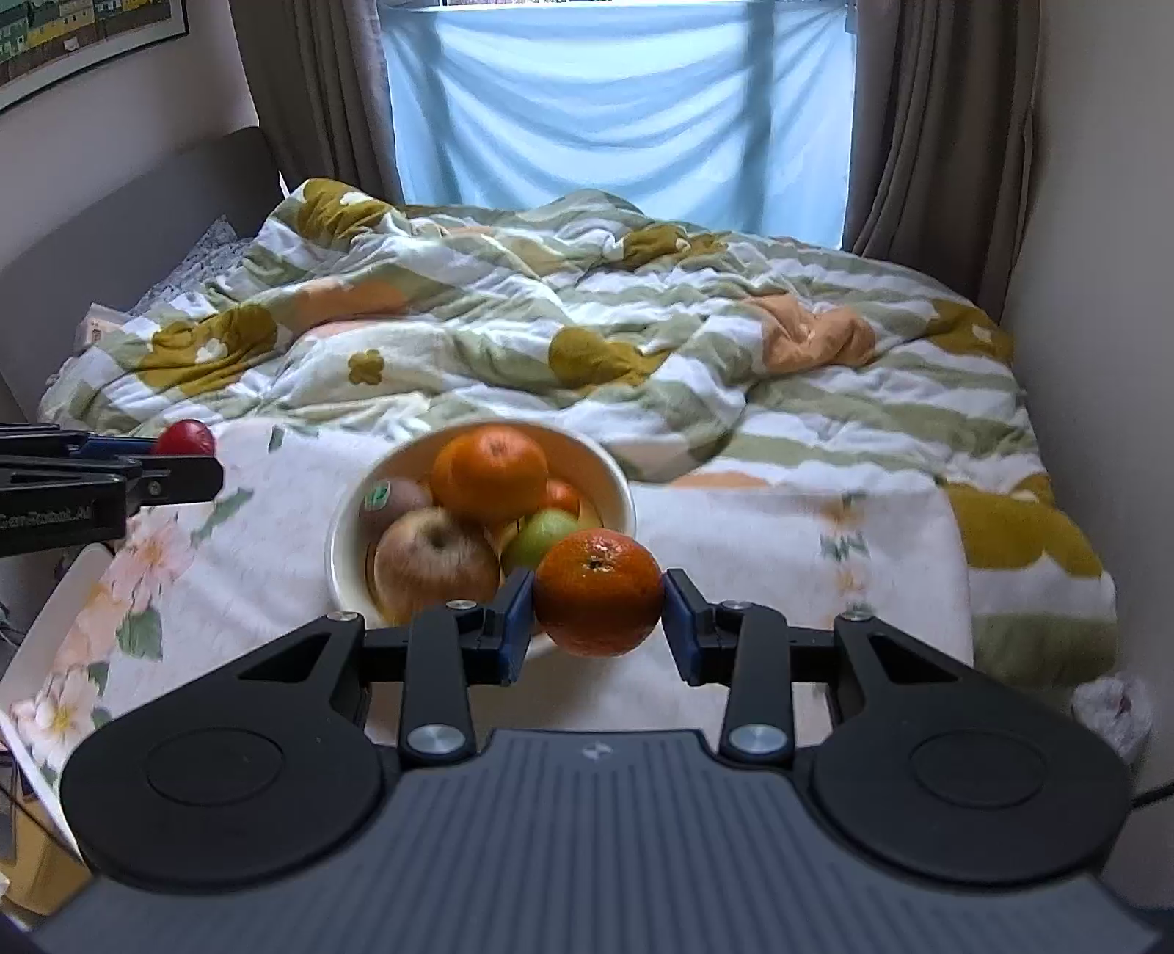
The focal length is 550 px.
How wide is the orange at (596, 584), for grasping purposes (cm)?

around 3.1 cm

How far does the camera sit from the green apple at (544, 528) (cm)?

around 29.2 cm

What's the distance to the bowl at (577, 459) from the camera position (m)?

around 0.375 m

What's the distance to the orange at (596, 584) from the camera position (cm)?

around 12.3 cm

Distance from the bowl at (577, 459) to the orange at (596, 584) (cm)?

around 25.3 cm

